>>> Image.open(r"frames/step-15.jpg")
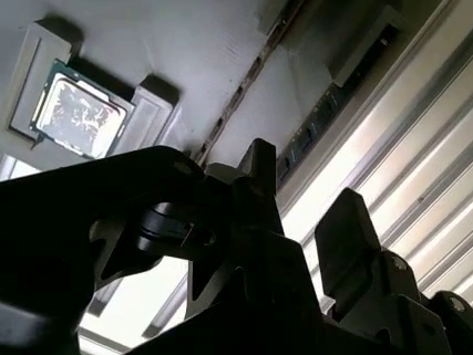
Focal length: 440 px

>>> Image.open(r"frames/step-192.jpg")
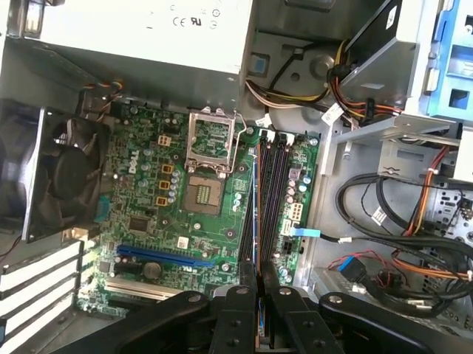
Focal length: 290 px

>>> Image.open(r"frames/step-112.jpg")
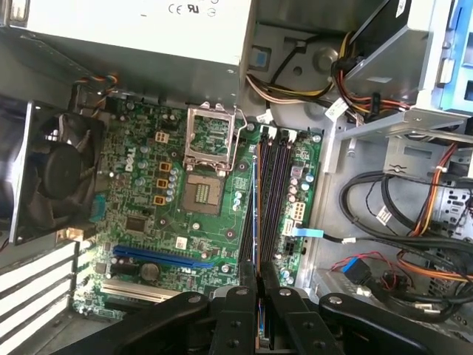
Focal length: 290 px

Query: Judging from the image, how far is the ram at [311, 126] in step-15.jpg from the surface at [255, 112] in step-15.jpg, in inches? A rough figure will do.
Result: 1 in.
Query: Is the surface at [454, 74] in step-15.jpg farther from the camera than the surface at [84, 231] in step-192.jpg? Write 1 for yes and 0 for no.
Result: 0
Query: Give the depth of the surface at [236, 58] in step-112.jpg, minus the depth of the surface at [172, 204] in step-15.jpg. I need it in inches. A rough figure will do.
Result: 3 in.
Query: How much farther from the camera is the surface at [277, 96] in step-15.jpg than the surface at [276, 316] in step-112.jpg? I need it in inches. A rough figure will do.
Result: 4 in.
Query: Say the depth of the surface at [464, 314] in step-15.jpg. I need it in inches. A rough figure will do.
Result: 4 in.
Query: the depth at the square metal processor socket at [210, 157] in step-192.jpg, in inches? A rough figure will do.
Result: 13 in.
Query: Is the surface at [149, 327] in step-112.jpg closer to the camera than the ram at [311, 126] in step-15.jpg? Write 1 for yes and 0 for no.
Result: 1
